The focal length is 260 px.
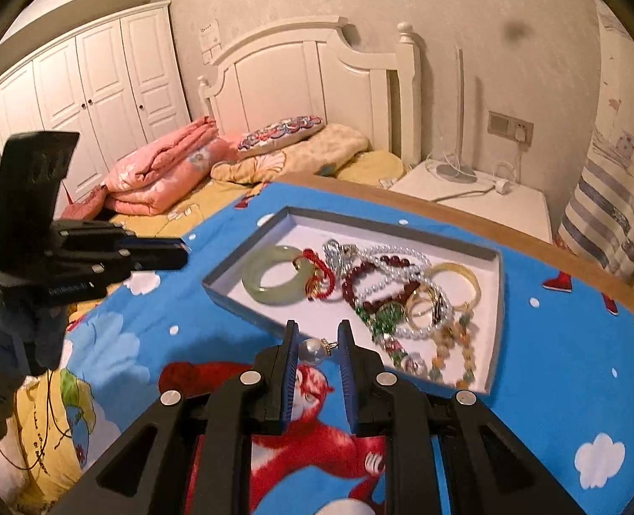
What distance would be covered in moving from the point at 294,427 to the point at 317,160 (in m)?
0.844

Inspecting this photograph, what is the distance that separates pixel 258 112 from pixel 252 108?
0.055 meters

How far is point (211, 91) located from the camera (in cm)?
145.4

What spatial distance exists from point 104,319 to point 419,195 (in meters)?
0.807

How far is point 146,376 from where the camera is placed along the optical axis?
0.693 feet

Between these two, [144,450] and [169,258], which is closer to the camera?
[144,450]

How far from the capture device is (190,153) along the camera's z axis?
3.343 feet

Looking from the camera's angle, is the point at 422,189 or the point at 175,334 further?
the point at 422,189

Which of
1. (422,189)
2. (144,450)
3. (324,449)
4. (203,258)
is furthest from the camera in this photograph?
(422,189)

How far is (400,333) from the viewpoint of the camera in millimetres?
215

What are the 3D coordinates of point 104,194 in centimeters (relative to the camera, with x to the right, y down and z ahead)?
(-109.7, -33.7, 97.6)

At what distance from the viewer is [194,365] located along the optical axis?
0.726ft

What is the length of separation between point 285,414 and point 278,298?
0.200 m

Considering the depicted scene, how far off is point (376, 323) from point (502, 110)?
3.039 feet

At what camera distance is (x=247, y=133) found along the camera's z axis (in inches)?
58.80

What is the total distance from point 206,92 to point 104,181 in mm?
996

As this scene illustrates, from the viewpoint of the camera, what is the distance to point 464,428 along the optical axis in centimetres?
4.9

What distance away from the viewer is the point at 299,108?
115.7cm

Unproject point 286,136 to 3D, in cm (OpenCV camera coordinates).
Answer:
(-11.3, -45.9, 90.4)

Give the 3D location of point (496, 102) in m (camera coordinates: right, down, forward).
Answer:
(0.625, -0.553, 0.624)

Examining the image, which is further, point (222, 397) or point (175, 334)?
point (175, 334)

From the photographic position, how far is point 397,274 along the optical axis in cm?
25.2

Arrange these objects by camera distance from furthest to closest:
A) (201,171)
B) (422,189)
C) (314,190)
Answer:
(201,171), (422,189), (314,190)
